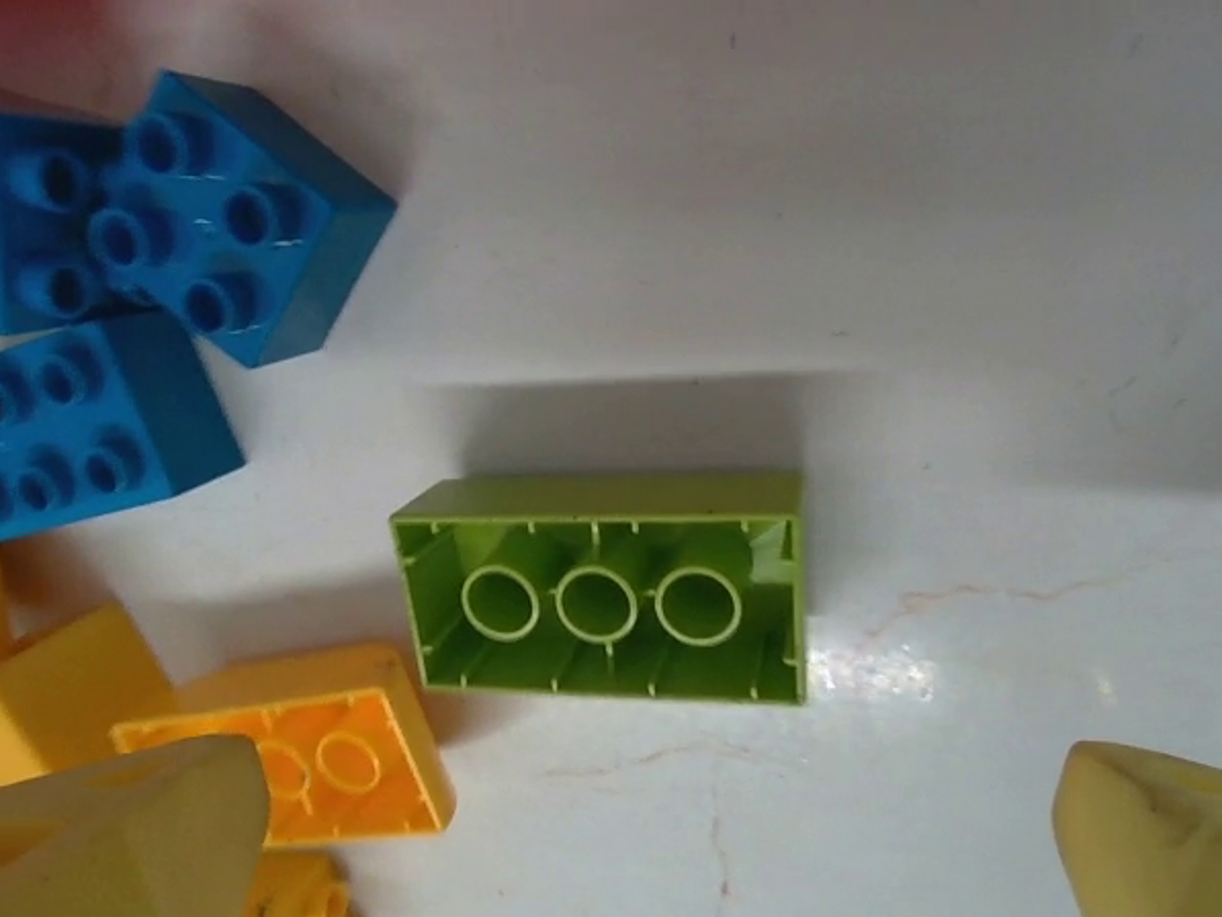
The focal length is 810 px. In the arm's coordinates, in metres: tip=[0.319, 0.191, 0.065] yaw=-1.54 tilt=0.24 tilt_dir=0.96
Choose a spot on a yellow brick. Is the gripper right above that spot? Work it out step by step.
Yellow brick: at (74, 680)
Where the gripper would land: (702, 645)
Offset right in the image ≈ -0.127 m
Offset up in the image ≈ -0.026 m
Image right, in the arm's axes = (cos(yaw), sin(yaw)) = (cos(-1.54), sin(-1.54)) = (0.031, -1.000)
Image up, in the arm's axes = (-sin(yaw), cos(yaw)) = (1.000, 0.031)
Move = offset right × image right + offset up × image up = -0.127 × (0.031, -1.000) + (-0.026) × (1.000, 0.031) = (-0.030, 0.126) m
New position = tip + move = (0.319, 0.191) + (-0.030, 0.126) = (0.289, 0.317) m
Distance to move = √((-0.030)² + 0.126²) = 0.130 m
Lined up (within 0.02 m)? 0.130 ≥ 0.02, so no
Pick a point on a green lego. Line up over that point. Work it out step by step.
Green lego: at (602, 584)
Where the gripper would land: (702, 645)
Offset right in the image ≈ -0.017 m
Offset up in the image ≈ 0.006 m
Image right, in the arm's axes = (cos(yaw), sin(yaw)) = (cos(-1.54), sin(-1.54)) = (0.031, -1.000)
Image up, in the arm's axes = (-sin(yaw), cos(yaw)) = (1.000, 0.031)
Move = offset right × image right + offset up × image up = -0.017 × (0.031, -1.000) + 0.006 × (1.000, 0.031) = (0.005, 0.017) m
New position = tip + move = (0.319, 0.191) + (0.005, 0.017) = (0.324, 0.208) m
Distance to move = √(0.005² + 0.017²) = 0.018 m
Lined up before the move (within 0.02 m)? 0.018 < 0.02, so yes
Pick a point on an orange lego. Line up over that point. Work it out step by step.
Orange lego: at (334, 721)
Where the gripper would land: (702, 645)
Offset right in the image ≈ -0.068 m
Offset up in the image ≈ -0.026 m
Image right, in the arm's axes = (cos(yaw), sin(yaw)) = (cos(-1.54), sin(-1.54)) = (0.031, -1.000)
Image up, in the arm's axes = (-sin(yaw), cos(yaw)) = (1.000, 0.031)
Move = offset right × image right + offset up × image up = -0.068 × (0.031, -1.000) + (-0.026) × (1.000, 0.031) = (-0.028, 0.067) m
New position = tip + move = (0.319, 0.191) + (-0.028, 0.067) = (0.291, 0.258) m
Distance to move = √((-0.028)² + 0.067²) = 0.073 m
Lined up before the move (within 0.02 m)? 0.073 ≥ 0.02, so no
